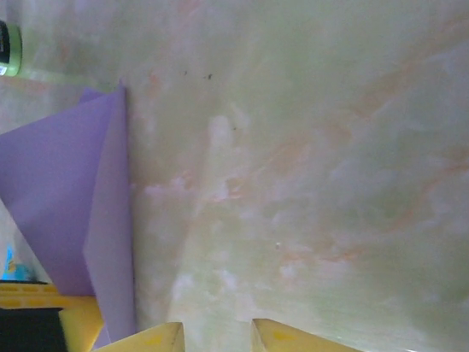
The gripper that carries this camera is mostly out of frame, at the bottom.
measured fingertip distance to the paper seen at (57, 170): 5.7 inches
